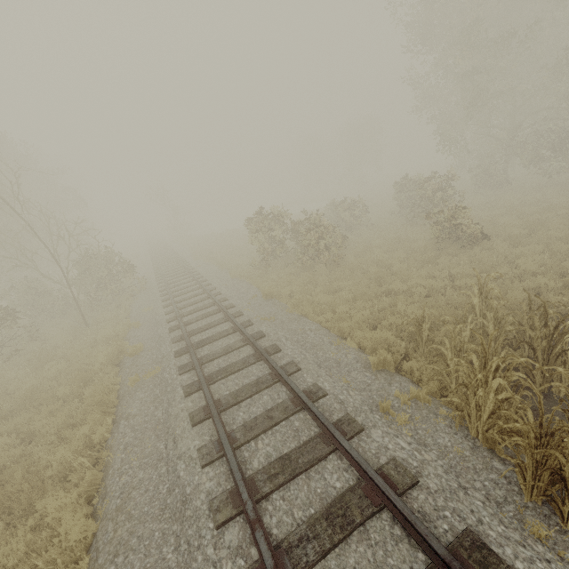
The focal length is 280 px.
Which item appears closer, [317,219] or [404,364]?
[404,364]

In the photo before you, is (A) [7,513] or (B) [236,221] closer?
(A) [7,513]

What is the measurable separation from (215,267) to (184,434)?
47.1 ft

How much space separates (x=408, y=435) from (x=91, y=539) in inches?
203

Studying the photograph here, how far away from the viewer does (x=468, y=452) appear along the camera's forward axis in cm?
404

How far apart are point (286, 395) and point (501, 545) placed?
3596 mm

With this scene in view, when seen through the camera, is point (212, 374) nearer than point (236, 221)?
Yes

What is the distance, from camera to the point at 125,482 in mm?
4910

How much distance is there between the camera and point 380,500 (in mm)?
3520

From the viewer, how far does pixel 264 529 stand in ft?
11.5

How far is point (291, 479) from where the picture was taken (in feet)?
13.4

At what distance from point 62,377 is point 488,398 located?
11852 mm

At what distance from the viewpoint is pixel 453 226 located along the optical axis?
462 inches

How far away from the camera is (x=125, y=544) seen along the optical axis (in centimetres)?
396

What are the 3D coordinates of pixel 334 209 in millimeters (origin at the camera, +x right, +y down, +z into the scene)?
(3517, -5261, 19922)

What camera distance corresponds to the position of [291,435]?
15.8 ft

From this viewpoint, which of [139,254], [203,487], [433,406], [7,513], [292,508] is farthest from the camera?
[139,254]

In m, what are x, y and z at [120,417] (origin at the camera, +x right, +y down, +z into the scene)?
(-3.83, 3.10, 6.64)

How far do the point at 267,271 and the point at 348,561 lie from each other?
12.6m

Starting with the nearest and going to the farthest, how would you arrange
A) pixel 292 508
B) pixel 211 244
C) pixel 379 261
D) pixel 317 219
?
1. pixel 292 508
2. pixel 379 261
3. pixel 317 219
4. pixel 211 244

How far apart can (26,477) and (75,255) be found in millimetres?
30001

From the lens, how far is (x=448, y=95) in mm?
24750

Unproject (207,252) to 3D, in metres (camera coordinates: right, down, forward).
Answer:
(-6.98, -2.94, 25.81)
